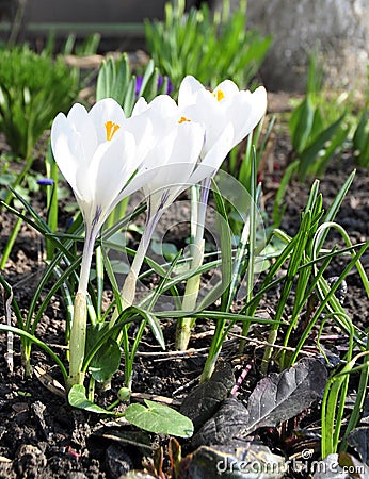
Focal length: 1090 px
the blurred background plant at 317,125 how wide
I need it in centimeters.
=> 5.0 centimeters
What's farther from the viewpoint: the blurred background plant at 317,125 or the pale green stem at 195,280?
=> the blurred background plant
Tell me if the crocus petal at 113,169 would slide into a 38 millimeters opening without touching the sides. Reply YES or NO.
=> YES
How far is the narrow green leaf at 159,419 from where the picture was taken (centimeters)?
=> 47.3 centimeters
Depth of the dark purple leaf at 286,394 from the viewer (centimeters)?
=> 50.0 centimeters
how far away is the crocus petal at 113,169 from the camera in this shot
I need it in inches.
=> 17.6 inches
